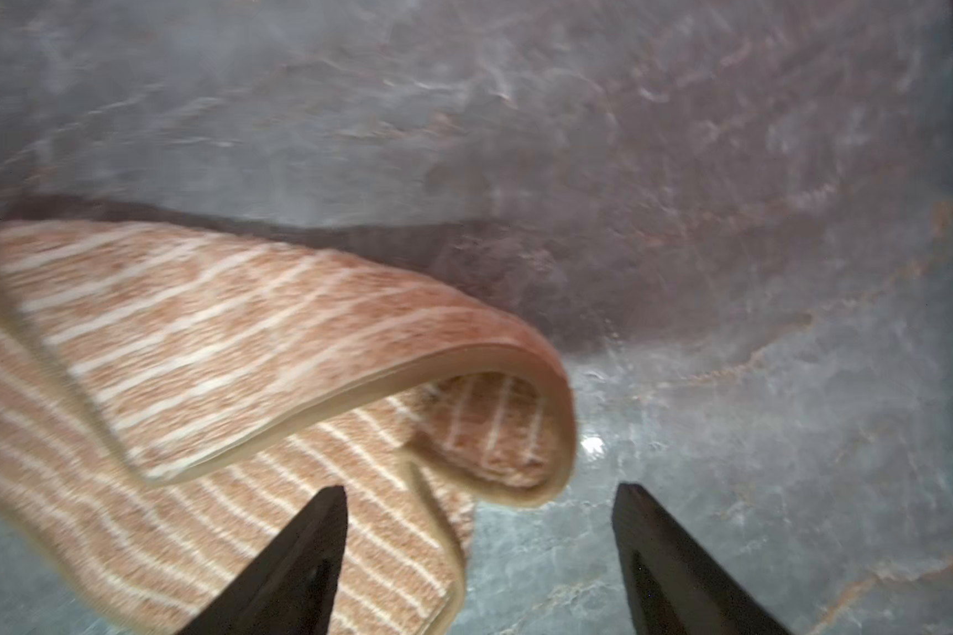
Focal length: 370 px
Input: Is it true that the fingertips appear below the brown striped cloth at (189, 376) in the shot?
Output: yes
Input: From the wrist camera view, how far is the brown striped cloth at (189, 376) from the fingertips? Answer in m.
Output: 0.145 metres
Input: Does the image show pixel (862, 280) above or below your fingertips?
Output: above
